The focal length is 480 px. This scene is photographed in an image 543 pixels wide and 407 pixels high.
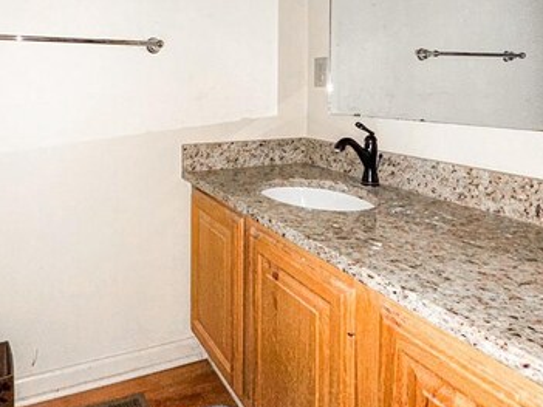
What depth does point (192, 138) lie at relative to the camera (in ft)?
6.33

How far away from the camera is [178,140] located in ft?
6.25

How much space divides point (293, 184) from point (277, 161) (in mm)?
316

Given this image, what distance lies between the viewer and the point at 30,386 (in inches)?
70.1

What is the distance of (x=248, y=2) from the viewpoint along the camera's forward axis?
1972 millimetres

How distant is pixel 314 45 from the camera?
2058mm

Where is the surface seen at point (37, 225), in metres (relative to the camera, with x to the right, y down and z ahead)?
(-0.86, 0.08, 1.70)

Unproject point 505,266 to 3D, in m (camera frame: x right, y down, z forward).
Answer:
(0.44, 0.12, 0.94)

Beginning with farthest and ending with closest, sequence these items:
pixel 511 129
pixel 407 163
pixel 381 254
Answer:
pixel 407 163 > pixel 511 129 > pixel 381 254

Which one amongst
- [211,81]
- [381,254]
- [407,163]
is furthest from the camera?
[211,81]

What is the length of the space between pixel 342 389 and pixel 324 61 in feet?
4.53

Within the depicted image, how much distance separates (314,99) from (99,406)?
1502mm

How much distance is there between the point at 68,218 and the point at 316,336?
43.0 inches

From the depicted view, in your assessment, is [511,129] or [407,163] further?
[407,163]

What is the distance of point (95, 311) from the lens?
186 cm

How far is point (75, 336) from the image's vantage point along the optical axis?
1.84 m

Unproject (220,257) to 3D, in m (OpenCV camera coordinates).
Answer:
(-0.18, 0.18, 1.66)

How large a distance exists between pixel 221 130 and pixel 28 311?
102cm

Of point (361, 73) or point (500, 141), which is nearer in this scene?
point (500, 141)

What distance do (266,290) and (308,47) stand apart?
1211 millimetres

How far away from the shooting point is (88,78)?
170 cm

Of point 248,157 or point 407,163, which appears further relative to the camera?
point 248,157

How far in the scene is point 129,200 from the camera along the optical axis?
1.85 metres
